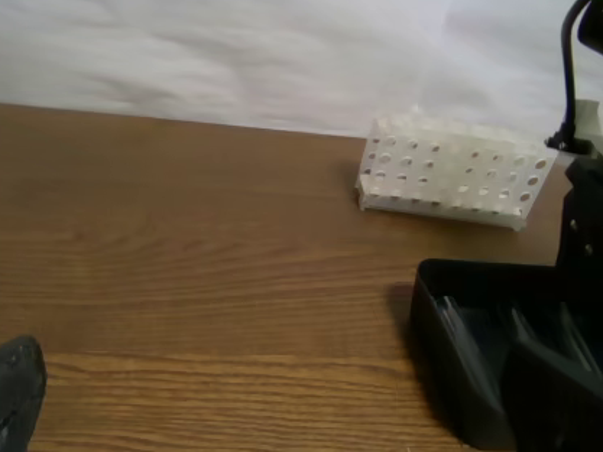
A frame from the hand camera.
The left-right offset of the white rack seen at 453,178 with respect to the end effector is 18.0 centimeters right.
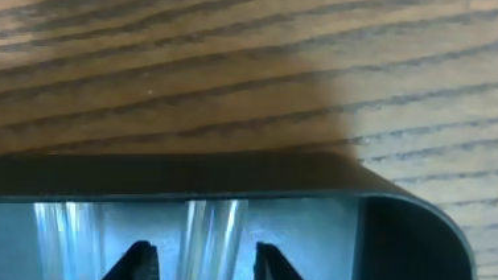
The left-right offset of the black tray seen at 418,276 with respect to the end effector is 5.2 centimeters right.
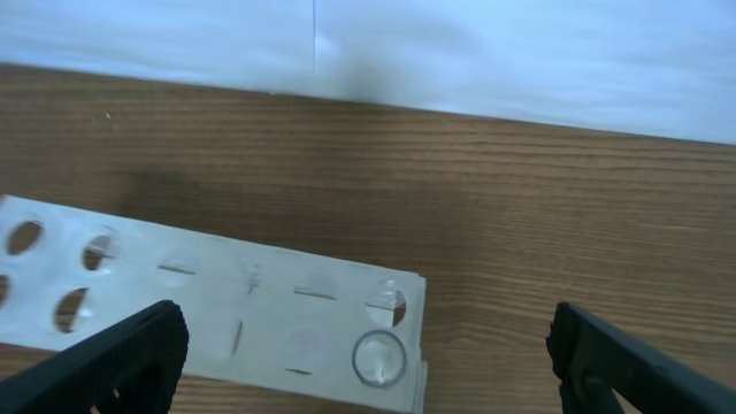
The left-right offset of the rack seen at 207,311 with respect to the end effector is 6.8 centimeters left.
